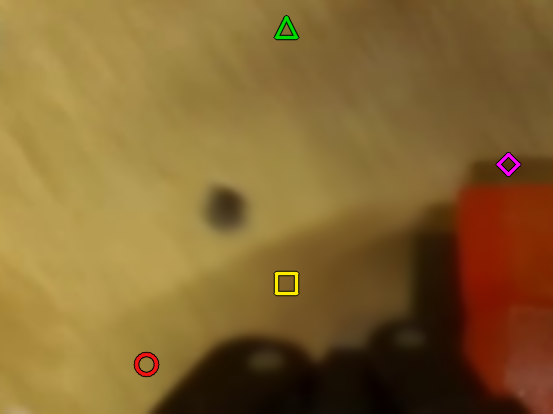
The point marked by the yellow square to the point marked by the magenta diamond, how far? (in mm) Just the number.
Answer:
54
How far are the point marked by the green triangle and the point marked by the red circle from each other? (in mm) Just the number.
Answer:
82
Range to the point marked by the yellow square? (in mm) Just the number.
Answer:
199
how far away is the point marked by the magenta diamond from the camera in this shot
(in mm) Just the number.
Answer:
182
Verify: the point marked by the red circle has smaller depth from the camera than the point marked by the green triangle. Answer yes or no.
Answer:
No.
